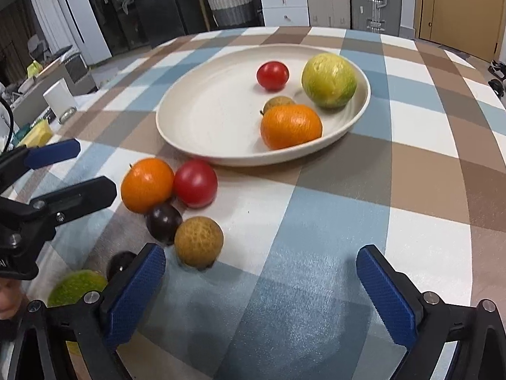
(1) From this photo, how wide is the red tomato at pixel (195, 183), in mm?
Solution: About 28 mm
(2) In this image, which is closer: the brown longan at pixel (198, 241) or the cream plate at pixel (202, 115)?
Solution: The brown longan
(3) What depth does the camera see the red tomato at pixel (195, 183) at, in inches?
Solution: About 5.5 in
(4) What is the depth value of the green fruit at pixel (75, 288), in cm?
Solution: About 9.1 cm
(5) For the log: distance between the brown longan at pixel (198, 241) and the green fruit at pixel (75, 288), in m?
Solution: About 0.079 m
